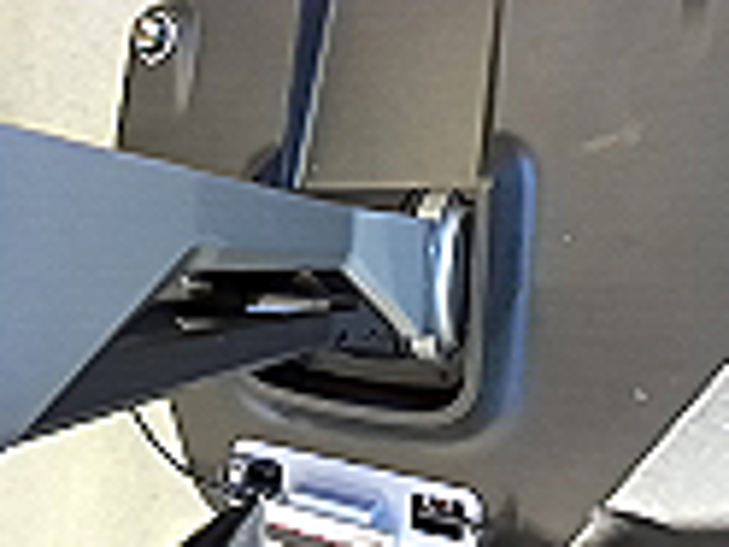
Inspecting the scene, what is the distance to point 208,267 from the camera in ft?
0.620

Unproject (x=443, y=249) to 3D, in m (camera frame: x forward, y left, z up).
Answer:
(0.334, -0.050, 0.015)

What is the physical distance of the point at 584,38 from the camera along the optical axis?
0.387m

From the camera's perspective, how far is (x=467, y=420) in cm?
38.0

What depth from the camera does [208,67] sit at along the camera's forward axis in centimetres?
54.2

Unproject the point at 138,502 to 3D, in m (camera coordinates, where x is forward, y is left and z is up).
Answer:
(0.936, 0.402, -0.408)

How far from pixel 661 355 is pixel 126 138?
543mm

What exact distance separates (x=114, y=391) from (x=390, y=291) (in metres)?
0.167

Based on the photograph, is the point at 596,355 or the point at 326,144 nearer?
the point at 596,355

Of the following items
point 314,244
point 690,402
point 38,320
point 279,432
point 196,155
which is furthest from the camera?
point 196,155

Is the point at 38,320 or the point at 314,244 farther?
the point at 314,244

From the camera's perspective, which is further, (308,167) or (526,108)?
(308,167)

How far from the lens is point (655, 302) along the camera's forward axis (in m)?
0.348

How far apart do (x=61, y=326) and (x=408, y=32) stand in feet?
1.478

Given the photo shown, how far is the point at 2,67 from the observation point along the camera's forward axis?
1053 millimetres

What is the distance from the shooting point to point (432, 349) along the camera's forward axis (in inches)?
13.30

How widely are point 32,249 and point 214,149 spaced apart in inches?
16.45

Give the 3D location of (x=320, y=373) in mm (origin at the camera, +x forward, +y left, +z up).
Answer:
(476, 39, -90)

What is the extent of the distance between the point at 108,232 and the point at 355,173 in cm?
35.8

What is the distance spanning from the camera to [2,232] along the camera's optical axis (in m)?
0.122

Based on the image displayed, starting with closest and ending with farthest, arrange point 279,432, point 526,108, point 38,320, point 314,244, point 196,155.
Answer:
point 38,320
point 314,244
point 526,108
point 279,432
point 196,155

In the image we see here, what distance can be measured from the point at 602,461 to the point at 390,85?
0.356 m

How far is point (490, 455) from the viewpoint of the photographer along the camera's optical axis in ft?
1.237
